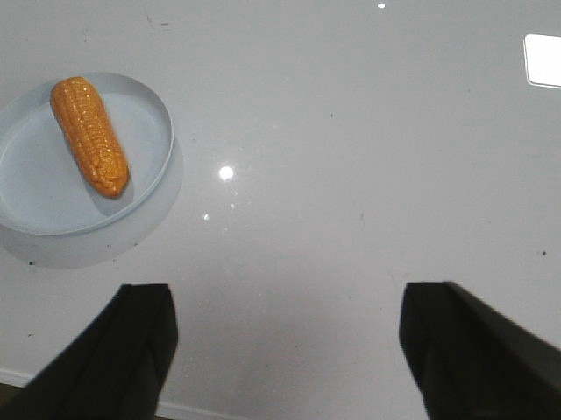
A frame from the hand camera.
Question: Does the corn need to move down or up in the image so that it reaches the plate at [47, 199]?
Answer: down

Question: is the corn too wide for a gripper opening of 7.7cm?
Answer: nope

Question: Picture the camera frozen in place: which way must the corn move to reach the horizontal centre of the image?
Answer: right

